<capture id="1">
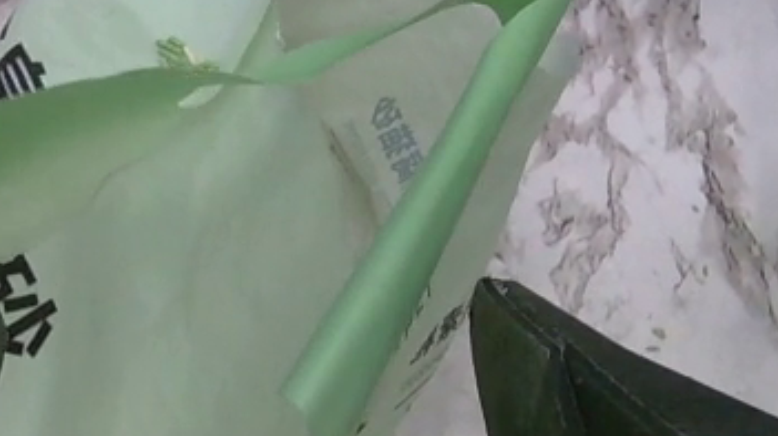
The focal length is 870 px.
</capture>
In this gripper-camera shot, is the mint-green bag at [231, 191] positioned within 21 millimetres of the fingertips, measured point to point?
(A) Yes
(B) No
(B)
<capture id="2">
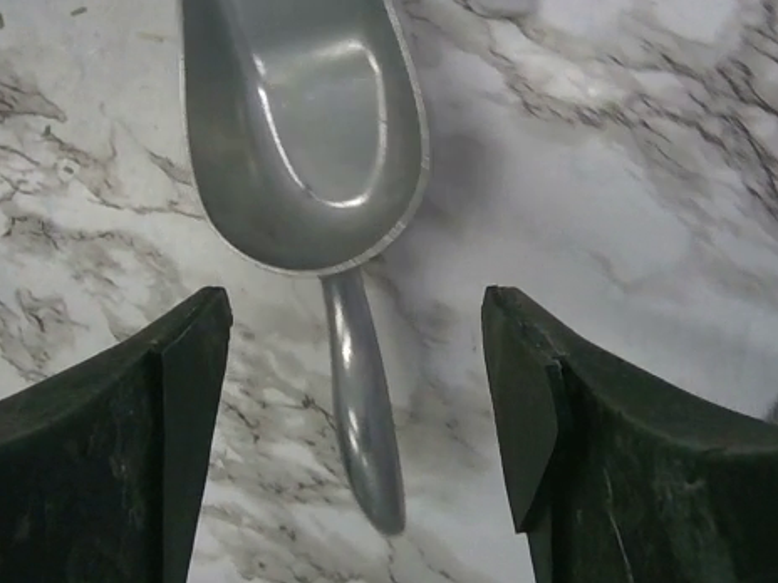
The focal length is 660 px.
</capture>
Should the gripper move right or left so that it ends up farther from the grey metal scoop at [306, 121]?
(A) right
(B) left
(A)
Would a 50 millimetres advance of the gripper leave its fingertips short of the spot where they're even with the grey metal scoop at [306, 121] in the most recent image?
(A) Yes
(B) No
(A)
